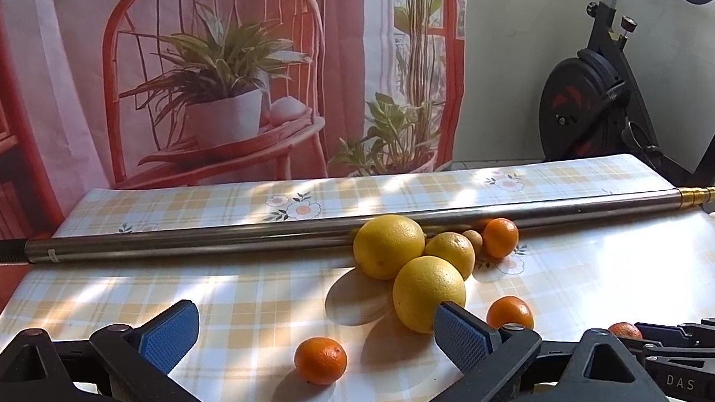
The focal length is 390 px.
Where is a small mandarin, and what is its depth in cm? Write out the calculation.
Position in the image: (321, 360)
Endpoints: (294, 352), (345, 369)
Size in pixels = sqrt((345 - 294)^2 + (369 - 352)^2) = 54 px
Real size ≈ 3.5 cm
Distance from the camera = focal length * real size / size in pixels = 390 * 3.5 / 54 = 25.3 cm
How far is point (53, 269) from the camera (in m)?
0.36
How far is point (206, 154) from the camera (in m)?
0.64
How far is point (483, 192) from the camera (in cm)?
44.2
